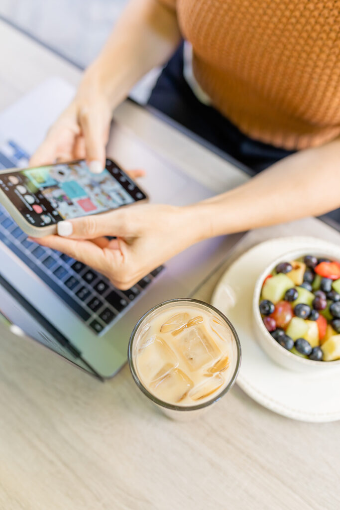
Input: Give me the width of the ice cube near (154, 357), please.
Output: Just about 0.030 m.
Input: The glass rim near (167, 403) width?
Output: The glass rim near (167, 403): about 0.079 m.
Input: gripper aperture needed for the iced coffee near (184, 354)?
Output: 0.083 m
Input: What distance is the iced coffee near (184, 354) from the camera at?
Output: Close to 0.427 m.
